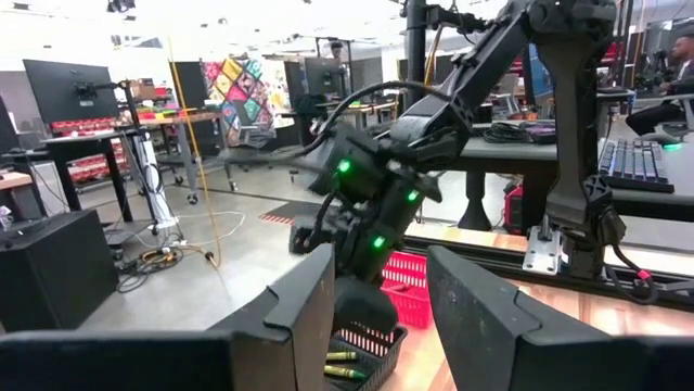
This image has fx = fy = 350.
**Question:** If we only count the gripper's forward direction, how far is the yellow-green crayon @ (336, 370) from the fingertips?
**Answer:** 228 mm.

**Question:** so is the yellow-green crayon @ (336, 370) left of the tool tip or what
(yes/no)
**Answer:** Yes.

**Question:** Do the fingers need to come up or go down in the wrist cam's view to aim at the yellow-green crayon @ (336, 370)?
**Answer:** Down.

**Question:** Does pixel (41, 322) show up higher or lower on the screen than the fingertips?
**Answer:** Lower.

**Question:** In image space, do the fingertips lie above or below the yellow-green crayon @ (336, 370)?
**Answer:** Above.

